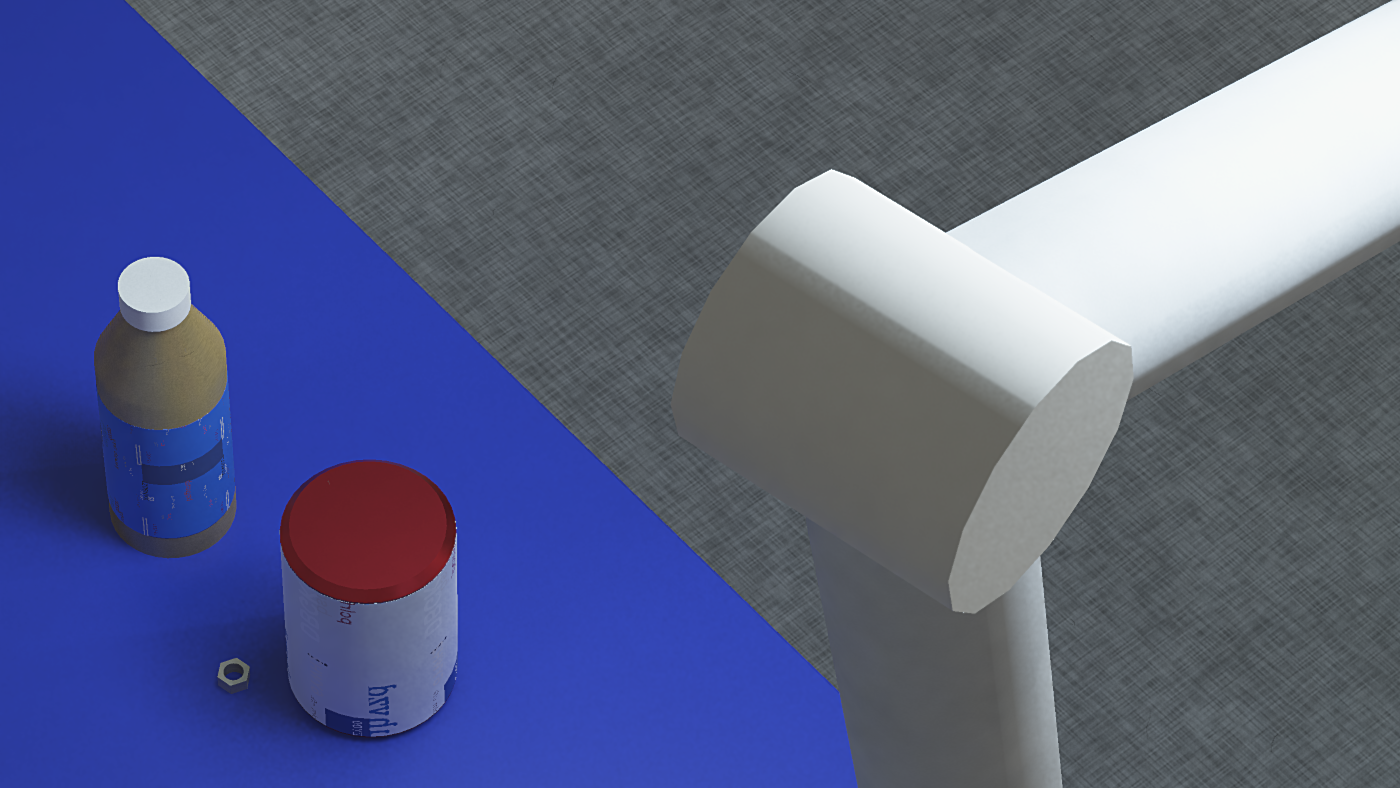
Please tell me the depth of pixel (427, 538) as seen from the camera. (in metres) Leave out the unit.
2.03
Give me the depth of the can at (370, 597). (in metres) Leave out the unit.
2.01
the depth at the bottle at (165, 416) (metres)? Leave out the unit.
2.07
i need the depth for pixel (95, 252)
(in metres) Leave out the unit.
2.26
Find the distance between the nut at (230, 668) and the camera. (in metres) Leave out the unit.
2.11
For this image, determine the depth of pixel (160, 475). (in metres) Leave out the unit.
2.10
